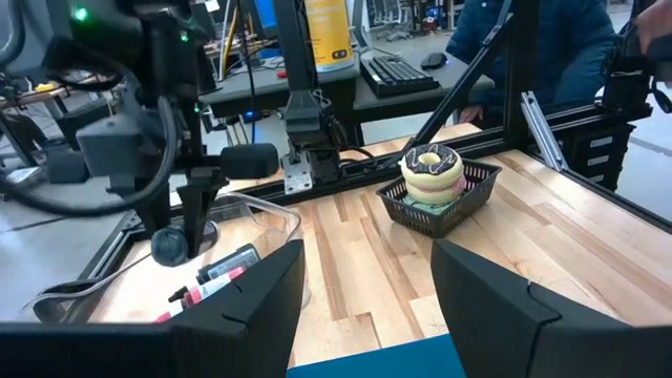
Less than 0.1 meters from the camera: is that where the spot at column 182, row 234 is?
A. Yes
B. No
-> B
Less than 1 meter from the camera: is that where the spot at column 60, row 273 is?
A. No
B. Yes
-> A
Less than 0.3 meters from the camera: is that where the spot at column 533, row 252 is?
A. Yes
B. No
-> B
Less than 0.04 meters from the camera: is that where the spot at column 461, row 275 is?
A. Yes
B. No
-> B
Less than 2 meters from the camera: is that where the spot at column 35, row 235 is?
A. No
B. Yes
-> A
